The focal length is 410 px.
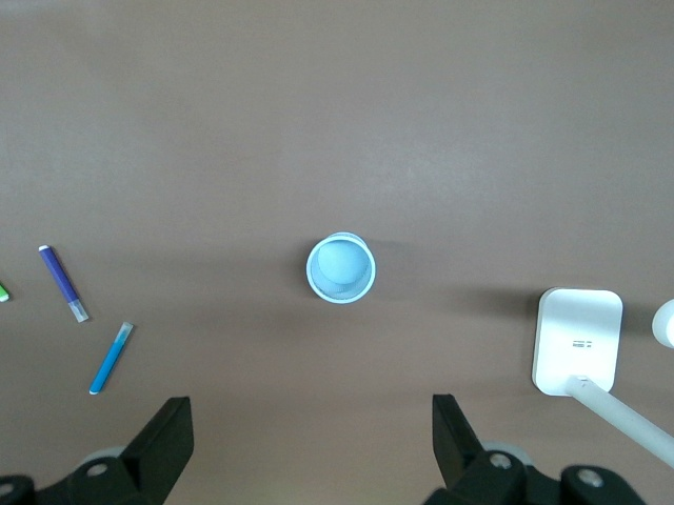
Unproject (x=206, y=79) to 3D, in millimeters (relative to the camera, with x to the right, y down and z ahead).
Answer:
(-196, -259, 599)

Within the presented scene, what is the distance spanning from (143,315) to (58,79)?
1.245 ft

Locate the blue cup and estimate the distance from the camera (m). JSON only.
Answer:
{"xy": [310, 268], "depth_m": 0.549}

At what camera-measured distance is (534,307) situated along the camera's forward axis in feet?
2.04

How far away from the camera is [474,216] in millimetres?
608

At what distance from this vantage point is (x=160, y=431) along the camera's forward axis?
0.12 meters

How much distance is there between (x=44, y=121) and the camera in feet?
2.02

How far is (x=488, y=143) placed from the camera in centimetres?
59.5

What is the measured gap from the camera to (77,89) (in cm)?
60.8

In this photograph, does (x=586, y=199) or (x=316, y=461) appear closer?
(x=586, y=199)

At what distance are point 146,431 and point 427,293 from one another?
53.8 cm

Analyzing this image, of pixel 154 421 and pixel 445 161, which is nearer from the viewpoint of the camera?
pixel 154 421

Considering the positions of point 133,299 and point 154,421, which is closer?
point 154,421

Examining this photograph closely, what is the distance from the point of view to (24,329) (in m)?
0.66

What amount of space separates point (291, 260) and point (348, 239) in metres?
0.13

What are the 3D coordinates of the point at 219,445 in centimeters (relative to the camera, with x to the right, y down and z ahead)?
(-19.8, 31.6, 66.9)

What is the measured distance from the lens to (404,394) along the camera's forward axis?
646 millimetres

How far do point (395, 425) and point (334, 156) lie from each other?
435 mm
